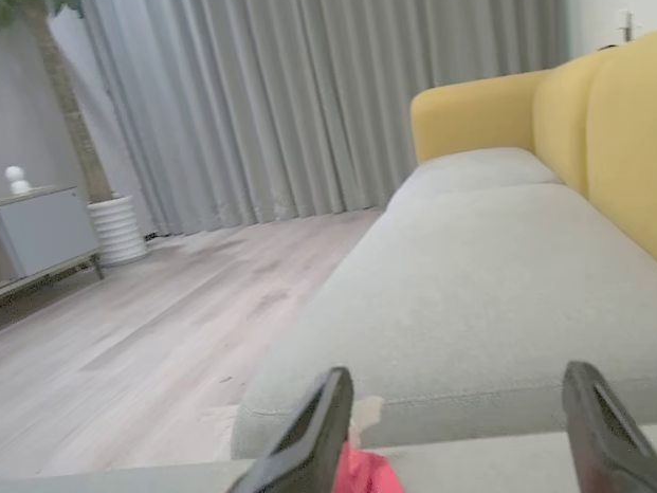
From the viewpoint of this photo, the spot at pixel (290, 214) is 388.6 centimeters away.
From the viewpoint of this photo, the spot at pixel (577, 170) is 145.1 centimeters away.
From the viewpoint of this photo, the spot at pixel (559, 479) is 27.6 centimeters away.
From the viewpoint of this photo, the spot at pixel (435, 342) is 55.6 centimeters away.
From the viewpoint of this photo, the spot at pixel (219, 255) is 310.1 centimeters away.
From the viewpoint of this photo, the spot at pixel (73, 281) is 319.3 centimeters away.
